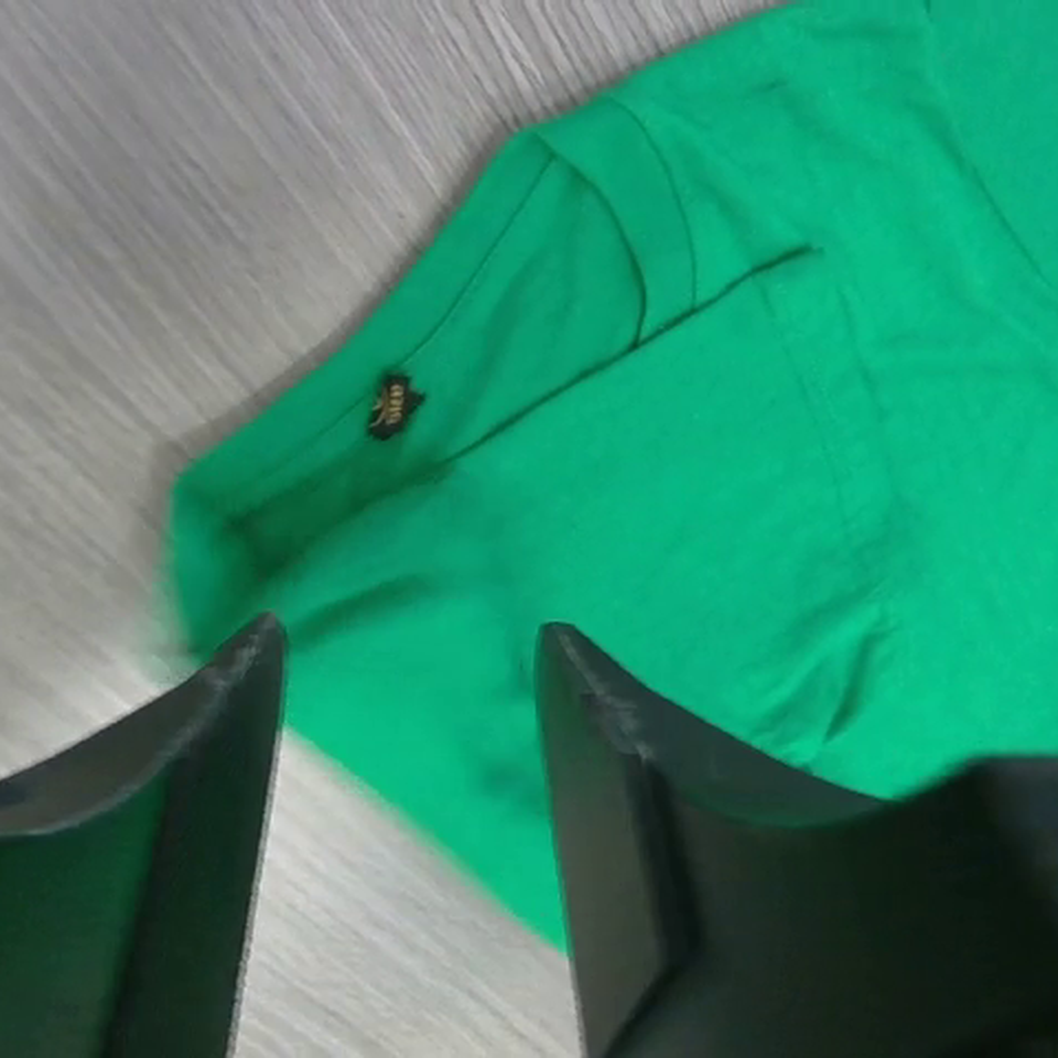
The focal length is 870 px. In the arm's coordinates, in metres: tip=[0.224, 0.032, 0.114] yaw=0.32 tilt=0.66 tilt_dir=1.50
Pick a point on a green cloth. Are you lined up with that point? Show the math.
Green cloth: pixel (770, 419)
Where the gripper would land if lowered straight down: (318, 506)
Error right in the picture ~ 0.143 m
Error up in the picture ~ 0.019 m
Picture right, in the arm's axes = (cos(yaw), sin(yaw)) = (cos(0.32), sin(0.32)) = (0.949, 0.315)
Picture up, in the arm's axes = (-sin(yaw), cos(yaw)) = (-0.315, 0.949)
Move = error right * picture right + error up * picture up = 0.143 * (0.949, 0.315) + 0.019 * (-0.315, 0.949) = (0.130, 0.063) m
Target = tip + move = (0.224, 0.032) + (0.130, 0.063) = (0.354, 0.095) m
Length of the move = sqrt(0.130**2 + 0.063**2) = 0.144 m
Lined up (within 0.02 m)? 0.144 >= 0.02, so no
